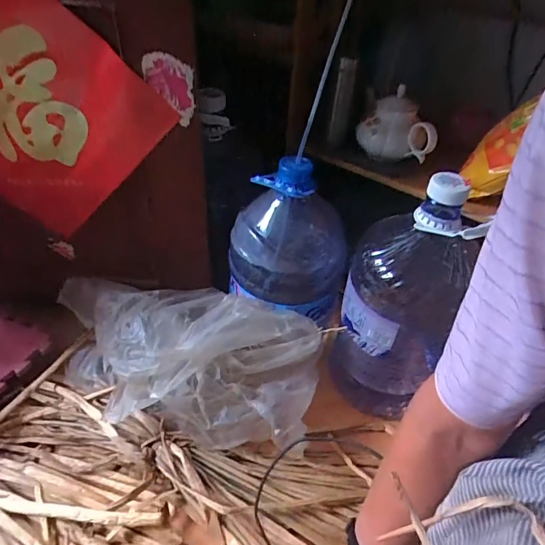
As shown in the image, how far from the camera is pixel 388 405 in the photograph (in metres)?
0.833

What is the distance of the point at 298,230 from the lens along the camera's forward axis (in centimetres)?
80.3

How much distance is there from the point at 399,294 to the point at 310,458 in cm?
34.8

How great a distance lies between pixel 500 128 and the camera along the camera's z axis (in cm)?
76.4

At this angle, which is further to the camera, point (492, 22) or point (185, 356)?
point (492, 22)

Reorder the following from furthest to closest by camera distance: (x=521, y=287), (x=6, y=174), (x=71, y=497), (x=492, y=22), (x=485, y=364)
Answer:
(x=492, y=22), (x=6, y=174), (x=71, y=497), (x=485, y=364), (x=521, y=287)

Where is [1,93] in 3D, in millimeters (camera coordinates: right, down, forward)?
(-449, -297, 699)

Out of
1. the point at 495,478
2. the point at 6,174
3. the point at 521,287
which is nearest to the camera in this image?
the point at 521,287

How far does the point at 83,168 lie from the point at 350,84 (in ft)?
1.842

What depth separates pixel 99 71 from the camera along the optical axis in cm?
65.6

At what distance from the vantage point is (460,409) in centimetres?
34.3

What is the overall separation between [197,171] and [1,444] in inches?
24.49

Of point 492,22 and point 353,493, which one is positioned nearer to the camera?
point 353,493

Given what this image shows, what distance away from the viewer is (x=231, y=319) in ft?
2.498

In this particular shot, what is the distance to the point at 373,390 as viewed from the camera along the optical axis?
83.3 cm

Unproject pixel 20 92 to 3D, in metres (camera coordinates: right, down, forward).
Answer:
(-0.416, -0.298, 0.698)

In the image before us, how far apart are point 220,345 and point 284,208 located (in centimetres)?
27.1

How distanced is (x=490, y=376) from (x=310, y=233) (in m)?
0.526

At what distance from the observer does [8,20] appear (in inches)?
24.95

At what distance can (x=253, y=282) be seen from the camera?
82.1 centimetres

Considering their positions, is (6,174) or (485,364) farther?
(6,174)

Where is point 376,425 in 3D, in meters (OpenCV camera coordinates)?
(0.207, 0.304, 0.842)

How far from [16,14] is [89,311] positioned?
0.554m
